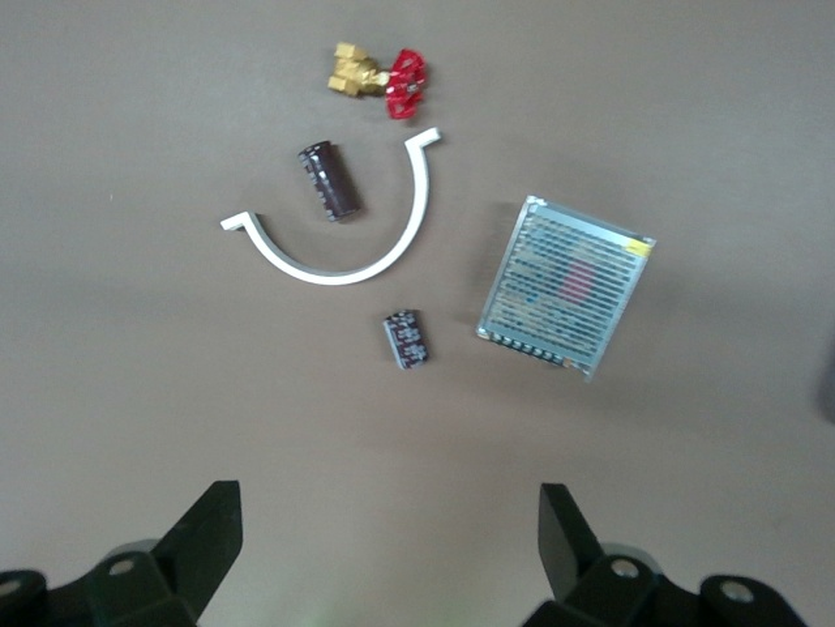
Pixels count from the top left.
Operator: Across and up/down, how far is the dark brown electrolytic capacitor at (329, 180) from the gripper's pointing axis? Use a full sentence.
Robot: Aligning the claw with the dark brown electrolytic capacitor at (329, 180) in the gripper's own frame takes 66mm to the left and 153mm up.
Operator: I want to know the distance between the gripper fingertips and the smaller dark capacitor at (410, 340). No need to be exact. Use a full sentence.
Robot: The smaller dark capacitor at (410, 340) sits 282mm from the gripper's fingertips.
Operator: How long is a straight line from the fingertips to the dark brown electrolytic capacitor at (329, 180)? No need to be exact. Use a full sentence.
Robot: Measured from the fingertips, the dark brown electrolytic capacitor at (329, 180) is 311mm away.
